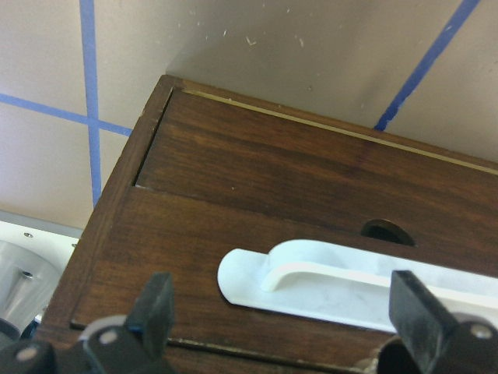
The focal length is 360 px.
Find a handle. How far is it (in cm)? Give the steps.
Location: (342, 284)
Edge pixels: (352, 325), (366, 251)
Size in pixels = √((366 − 352)² + (325 − 251)²) = 75 px
Physical size ≈ 3.8 cm
Distance from the camera = focal length × physical size ÷ size in pixels = 360 × 3.8 ÷ 75 = 18.2 cm
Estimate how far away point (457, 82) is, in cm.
26.7
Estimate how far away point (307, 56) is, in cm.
26.3
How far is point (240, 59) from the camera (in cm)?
27.0
